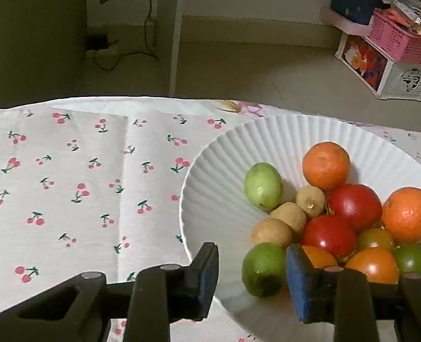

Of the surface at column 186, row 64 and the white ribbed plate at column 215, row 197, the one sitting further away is the surface at column 186, row 64.
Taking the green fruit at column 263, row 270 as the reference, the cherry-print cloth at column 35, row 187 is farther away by 0.08 m.
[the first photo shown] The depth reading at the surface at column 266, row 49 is 1.26 m.
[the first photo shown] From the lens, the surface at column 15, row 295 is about 0.20 m away.
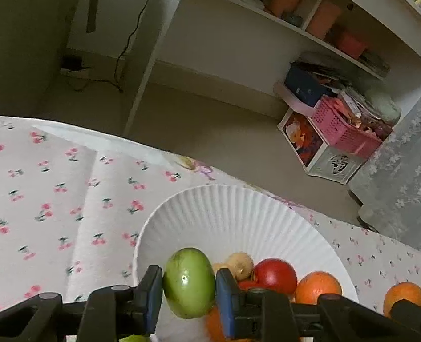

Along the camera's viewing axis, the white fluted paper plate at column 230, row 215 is 0.31 m out.
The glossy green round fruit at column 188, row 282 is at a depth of 0.15 m.
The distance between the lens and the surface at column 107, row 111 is 0.98 m.
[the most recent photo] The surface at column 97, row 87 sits 1.06 m from the camera.
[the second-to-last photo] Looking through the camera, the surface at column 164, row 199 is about 0.27 m away.
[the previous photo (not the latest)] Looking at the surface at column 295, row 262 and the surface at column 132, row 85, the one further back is the surface at column 132, row 85.
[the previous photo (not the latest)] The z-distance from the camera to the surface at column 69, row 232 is 0.24 m.
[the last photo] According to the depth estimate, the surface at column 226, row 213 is 0.30 m from the camera.
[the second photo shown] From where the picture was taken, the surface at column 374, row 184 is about 1.11 m away.
